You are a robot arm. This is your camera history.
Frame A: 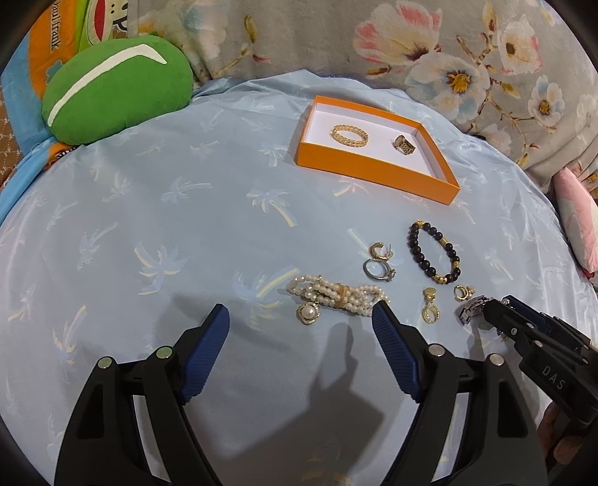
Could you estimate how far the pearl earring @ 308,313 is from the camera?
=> The camera is 13.5 centimetres from the pearl earring @ 308,313.
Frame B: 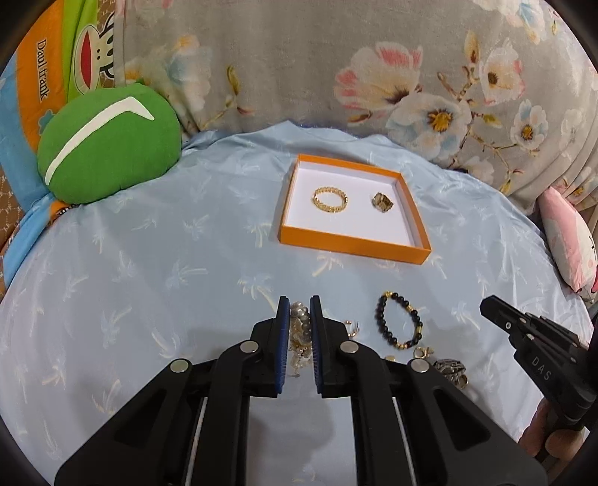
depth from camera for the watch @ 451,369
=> Approximately 17.0 centimetres.
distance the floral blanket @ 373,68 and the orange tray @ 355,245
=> Somewhere around 37.1 centimetres.
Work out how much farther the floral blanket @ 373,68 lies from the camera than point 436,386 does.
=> The floral blanket @ 373,68 sits 29.8 centimetres further back.
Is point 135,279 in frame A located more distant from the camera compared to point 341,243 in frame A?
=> no
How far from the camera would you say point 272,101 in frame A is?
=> I'd say 36.7 centimetres.
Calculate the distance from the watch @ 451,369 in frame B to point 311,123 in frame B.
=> The distance is about 52.3 centimetres.
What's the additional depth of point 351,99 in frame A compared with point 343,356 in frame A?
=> By about 25.0 centimetres.
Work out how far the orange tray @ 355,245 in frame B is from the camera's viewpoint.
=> Depth: 28.3 centimetres.
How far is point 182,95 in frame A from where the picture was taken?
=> It's about 36.1 centimetres away.
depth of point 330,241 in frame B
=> 28.3 centimetres, roughly.
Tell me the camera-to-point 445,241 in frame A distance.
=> Roughly 19.7 centimetres from the viewpoint.
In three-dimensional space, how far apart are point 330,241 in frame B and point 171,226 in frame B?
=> 21.8 centimetres
